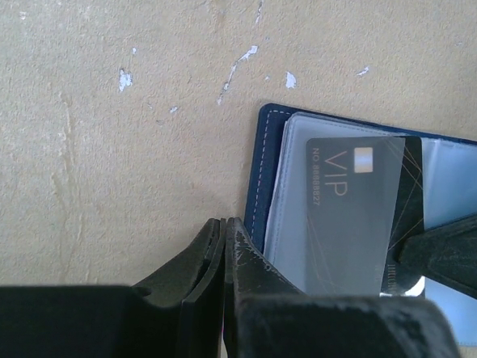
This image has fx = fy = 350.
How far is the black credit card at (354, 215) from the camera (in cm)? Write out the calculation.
Physical span ≈ 5.4 cm
Opposite edges: (307, 215), (422, 215)
Span in pixels = 422 − 307 = 115 px
Depth = focal length × physical span ÷ span in pixels = 350 × 5.4 ÷ 115 = 16.4 cm
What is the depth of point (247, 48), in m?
0.151
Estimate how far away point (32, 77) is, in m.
0.134
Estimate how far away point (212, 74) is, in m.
0.148
